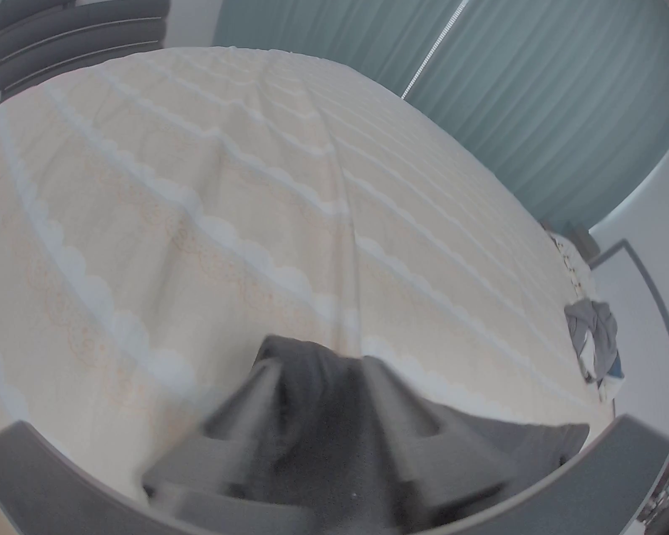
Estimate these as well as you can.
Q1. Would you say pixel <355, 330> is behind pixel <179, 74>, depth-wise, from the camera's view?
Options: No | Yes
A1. No

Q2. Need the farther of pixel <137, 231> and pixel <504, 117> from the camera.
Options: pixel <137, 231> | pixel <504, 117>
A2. pixel <504, 117>

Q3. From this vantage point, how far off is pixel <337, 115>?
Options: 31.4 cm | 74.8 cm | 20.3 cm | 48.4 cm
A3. 31.4 cm

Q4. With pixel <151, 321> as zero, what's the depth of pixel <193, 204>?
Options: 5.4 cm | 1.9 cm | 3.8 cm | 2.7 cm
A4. 3.8 cm

